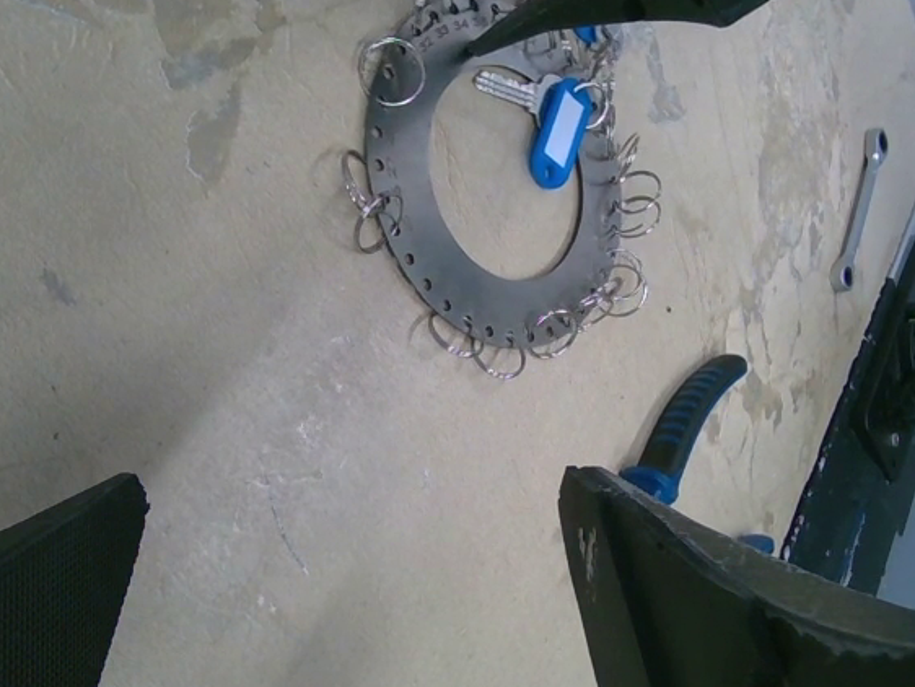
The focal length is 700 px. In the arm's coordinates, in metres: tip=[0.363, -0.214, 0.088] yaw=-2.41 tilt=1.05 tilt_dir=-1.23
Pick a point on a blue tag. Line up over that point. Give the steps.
Blue tag: at (567, 108)
Going straight down, the gripper lands at: (229, 463)
Error right in the picture ≈ 0.141 m
Error up in the picture ≈ 0.146 m
Picture right, in the arm's axes = (cos(yaw), sin(yaw)) = (cos(-2.41), sin(-2.41)) = (-0.744, -0.668)
Picture up, in the arm's axes = (-sin(yaw), cos(yaw)) = (0.668, -0.744)
Move = error right * picture right + error up * picture up = 0.141 * (-0.744, -0.668) + 0.146 * (0.668, -0.744) = (-0.007, -0.203) m
Target = tip + move = (0.363, -0.214) + (-0.007, -0.203) = (0.356, -0.417) m
Distance to move = sqrt((-0.007)^2 + (-0.203)^2) = 0.203 m
Lined up before moving (within 0.02 m)? 0.203 >= 0.02, so no
